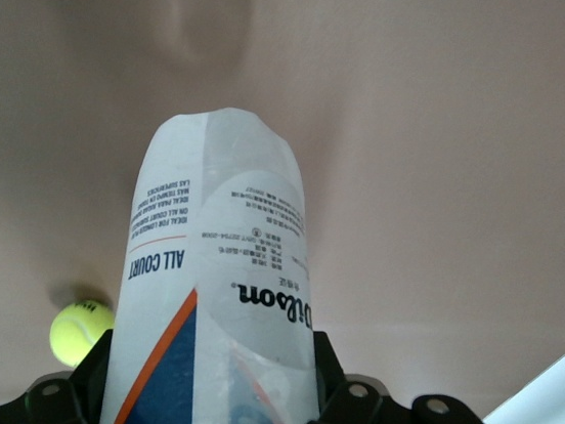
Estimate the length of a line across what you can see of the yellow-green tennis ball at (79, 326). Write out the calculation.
Real size ~ 7.0 cm
Endpoints: (54, 354), (100, 303)
Size in pixels = sqrt((100 - 54)**2 + (354 - 303)**2) = 69 px
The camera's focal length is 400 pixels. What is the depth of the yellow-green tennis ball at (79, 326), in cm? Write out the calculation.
Depth = focal length * real size / size in pixels = 400 * 7.0 / 69 = 40.6 cm
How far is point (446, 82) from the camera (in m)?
0.27
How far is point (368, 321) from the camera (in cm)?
48.7
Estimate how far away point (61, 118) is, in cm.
28.4
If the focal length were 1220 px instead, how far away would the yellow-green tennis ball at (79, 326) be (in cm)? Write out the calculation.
Depth = focal length * real size / size in pixels = 1220 * 7.0 / 69 = 123.8 cm
